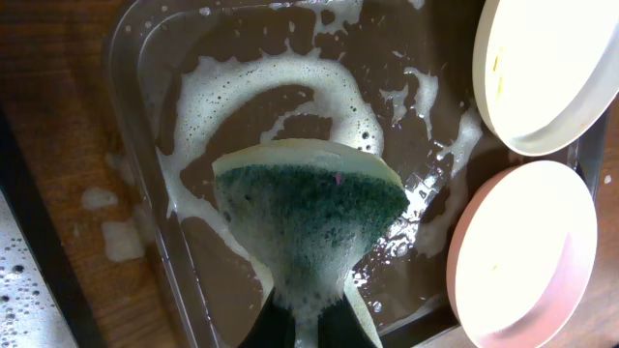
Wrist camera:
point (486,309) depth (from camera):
32.5 cm.
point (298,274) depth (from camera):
7.8 cm.
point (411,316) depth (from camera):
29.0 cm.
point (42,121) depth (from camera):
15.7 cm.
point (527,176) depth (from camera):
28.6 cm.
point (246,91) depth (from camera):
18.8 cm.
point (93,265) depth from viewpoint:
18.2 cm.
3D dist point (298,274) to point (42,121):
16.3 cm.
